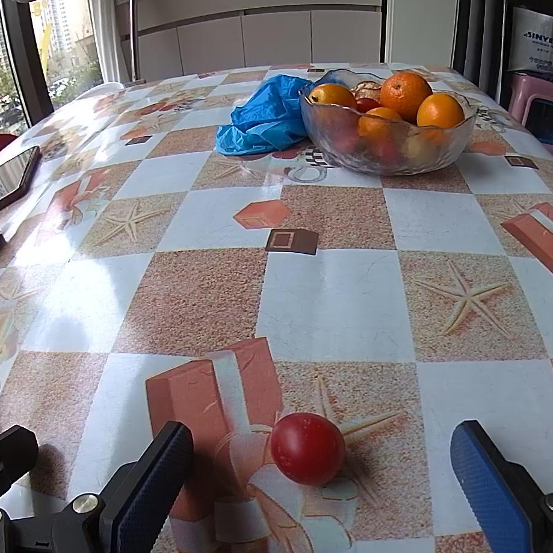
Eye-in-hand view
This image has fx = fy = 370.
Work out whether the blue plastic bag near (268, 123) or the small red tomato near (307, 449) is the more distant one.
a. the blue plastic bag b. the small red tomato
a.
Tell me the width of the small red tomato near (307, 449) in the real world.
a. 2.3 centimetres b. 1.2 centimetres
a.
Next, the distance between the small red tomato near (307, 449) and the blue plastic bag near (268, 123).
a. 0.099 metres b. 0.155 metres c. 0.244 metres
c.
